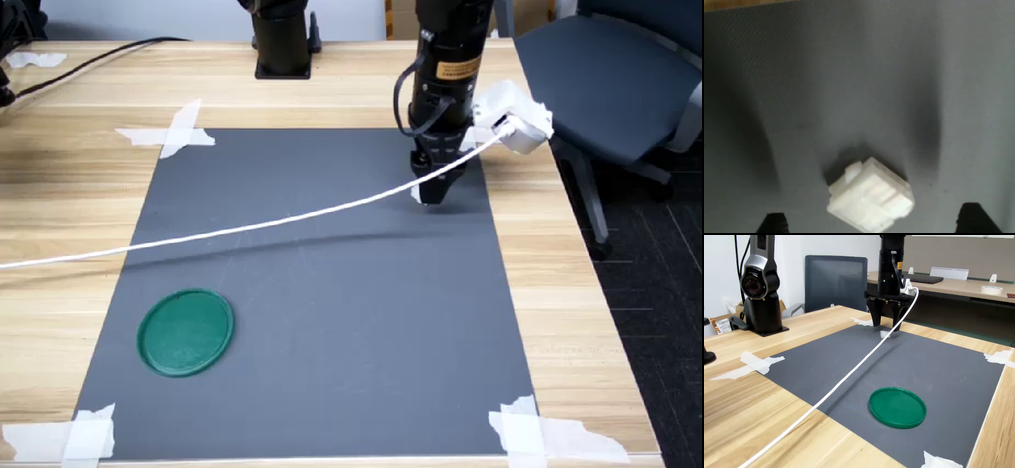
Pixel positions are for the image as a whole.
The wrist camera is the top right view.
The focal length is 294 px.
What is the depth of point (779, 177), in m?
0.117
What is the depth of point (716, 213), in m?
0.124
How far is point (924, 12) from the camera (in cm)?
8.9
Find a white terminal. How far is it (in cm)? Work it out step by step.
Position in the image: (869, 198)
Opposite edges: (840, 177), (898, 219)
Size in pixels = sqrt((898 - 840)^2 + (219 - 177)^2) = 72 px
True size: about 2.8 cm
Depth = focal length * true size / size in pixels = 294 * 2.8 / 72 = 11.4 cm
